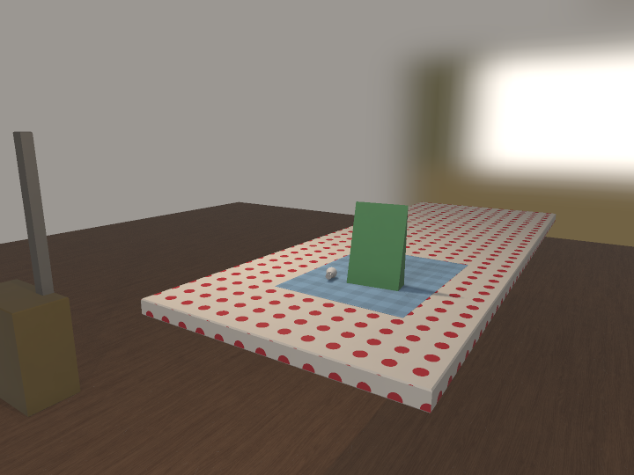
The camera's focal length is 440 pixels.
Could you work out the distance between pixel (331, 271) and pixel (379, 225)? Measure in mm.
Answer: 127 millimetres.
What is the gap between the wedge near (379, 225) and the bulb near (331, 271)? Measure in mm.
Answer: 27 millimetres.
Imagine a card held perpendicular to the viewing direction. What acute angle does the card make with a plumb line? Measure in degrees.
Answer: 13°.
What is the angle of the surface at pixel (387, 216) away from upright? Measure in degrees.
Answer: 14°.
